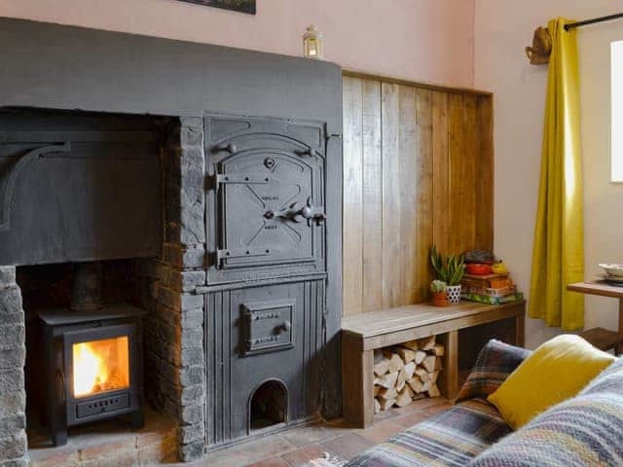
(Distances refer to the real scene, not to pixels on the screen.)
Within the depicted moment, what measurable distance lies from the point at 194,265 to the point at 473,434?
141 centimetres

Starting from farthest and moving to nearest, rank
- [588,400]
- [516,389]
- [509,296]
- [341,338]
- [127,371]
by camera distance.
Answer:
1. [509,296]
2. [341,338]
3. [127,371]
4. [516,389]
5. [588,400]

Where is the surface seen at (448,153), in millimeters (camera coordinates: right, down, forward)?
(901, -529, 4055)

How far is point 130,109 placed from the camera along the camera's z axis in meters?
2.55

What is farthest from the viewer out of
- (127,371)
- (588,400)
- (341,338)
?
(341,338)

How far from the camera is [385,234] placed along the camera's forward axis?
12.2 ft

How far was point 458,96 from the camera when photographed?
4.11 metres

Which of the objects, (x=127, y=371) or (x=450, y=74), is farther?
(x=450, y=74)

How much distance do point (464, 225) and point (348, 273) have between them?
42.2 inches

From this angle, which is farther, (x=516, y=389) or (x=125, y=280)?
(x=125, y=280)

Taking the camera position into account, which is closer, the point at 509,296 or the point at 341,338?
the point at 341,338

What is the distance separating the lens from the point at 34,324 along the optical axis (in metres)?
2.87

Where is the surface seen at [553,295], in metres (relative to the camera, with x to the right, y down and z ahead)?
(1.44, 0.37, 3.67)

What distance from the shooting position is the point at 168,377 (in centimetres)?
288

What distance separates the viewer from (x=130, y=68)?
2.54 metres

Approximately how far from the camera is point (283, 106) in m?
3.00

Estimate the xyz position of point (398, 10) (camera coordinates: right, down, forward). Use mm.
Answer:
(533, -1365, 3764)

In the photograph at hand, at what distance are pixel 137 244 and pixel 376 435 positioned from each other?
4.92ft

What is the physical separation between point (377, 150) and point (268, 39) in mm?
926

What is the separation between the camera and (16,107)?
233 cm

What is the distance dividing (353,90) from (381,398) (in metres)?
1.74

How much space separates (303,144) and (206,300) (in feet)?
2.99

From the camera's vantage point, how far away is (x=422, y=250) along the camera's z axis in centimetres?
393
